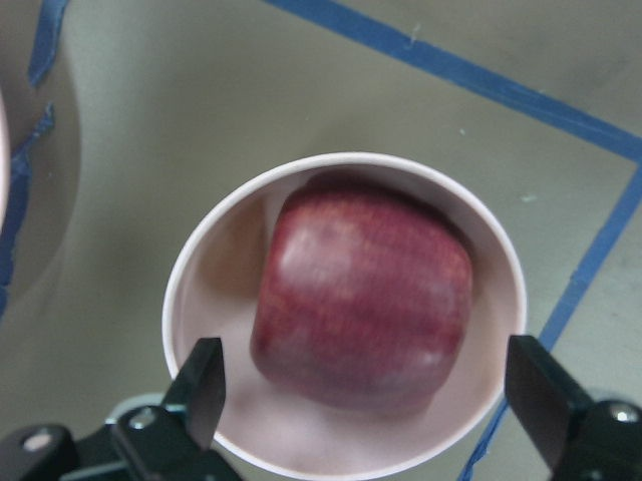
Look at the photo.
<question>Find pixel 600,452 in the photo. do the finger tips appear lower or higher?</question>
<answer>Higher.</answer>
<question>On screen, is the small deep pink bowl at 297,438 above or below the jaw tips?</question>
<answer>Below.</answer>
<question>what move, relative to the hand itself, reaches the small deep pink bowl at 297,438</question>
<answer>Left by 0.9 inches, down by 1.7 inches, forward by 0.5 inches.</answer>
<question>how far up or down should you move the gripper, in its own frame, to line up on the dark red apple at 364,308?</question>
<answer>Up by 0.9 inches.</answer>
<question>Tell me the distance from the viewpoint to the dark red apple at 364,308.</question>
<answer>5.5 inches.</answer>
